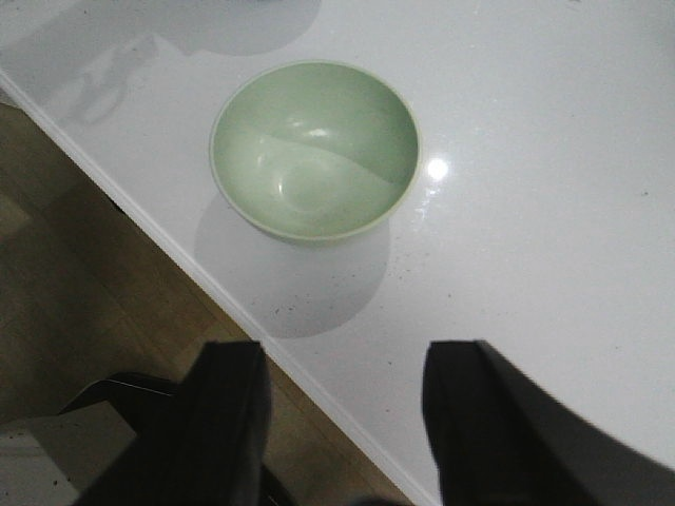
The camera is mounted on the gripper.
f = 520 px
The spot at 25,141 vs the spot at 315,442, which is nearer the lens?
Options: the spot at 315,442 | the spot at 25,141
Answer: the spot at 315,442
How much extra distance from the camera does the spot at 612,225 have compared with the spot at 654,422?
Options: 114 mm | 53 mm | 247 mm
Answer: 53 mm
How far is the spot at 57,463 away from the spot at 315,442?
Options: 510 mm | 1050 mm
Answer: 510 mm
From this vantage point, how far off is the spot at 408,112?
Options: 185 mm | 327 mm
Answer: 327 mm
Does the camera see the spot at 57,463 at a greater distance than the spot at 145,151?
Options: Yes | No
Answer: Yes
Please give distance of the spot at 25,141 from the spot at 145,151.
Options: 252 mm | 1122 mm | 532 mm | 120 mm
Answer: 1122 mm
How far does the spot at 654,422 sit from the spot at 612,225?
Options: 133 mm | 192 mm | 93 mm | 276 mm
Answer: 133 mm
